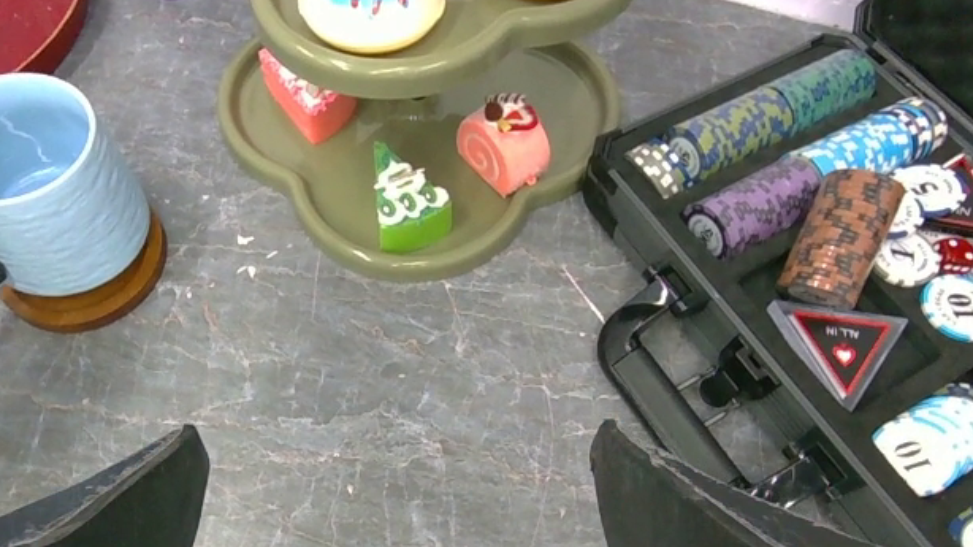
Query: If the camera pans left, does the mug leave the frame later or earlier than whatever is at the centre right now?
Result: Later.
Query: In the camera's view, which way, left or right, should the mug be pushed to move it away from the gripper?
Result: Left.
